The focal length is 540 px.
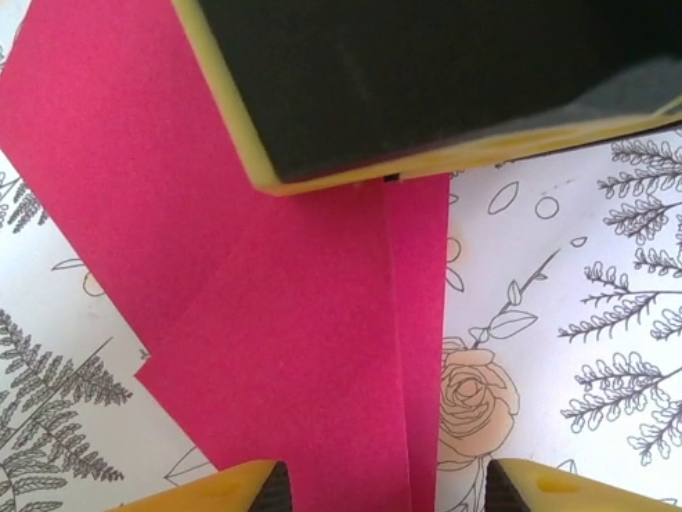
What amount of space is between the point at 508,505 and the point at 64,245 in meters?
0.132

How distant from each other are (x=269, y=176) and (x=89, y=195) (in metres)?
0.115

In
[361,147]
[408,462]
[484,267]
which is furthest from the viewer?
[484,267]

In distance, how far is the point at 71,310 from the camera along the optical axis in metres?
0.146

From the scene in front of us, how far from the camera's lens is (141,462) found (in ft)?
0.433

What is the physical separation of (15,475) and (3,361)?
0.096ft

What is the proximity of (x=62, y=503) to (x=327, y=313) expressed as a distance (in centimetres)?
8.1

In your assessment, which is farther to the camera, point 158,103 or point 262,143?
point 158,103

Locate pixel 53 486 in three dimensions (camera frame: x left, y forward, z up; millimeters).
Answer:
(71, 133, -57)

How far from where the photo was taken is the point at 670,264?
5.04 inches

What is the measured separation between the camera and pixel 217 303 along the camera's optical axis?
12.8 centimetres

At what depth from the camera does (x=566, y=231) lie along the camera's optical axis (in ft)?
0.440

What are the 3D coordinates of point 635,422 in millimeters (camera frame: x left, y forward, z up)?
(-69, 119, -39)

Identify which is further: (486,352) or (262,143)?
(486,352)

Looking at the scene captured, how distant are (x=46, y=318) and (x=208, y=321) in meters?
0.050

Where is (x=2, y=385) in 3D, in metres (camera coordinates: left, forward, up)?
(0.087, 0.143, -0.034)

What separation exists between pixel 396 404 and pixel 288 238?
0.146 ft

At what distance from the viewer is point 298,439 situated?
11.8cm

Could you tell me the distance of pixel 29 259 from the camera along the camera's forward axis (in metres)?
0.152

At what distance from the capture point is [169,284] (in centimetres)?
14.2

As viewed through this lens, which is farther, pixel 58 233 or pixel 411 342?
pixel 58 233

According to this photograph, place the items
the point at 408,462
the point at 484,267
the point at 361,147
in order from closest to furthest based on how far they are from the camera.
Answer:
the point at 361,147 → the point at 408,462 → the point at 484,267

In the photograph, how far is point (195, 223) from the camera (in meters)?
0.142
